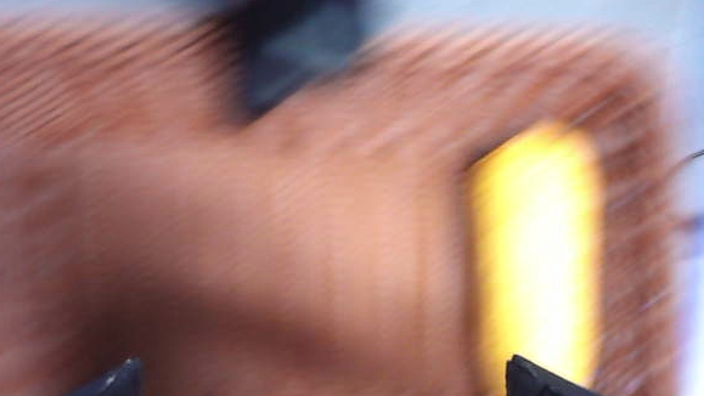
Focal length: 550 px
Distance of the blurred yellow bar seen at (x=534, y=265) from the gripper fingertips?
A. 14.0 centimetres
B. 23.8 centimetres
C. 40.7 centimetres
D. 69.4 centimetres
A
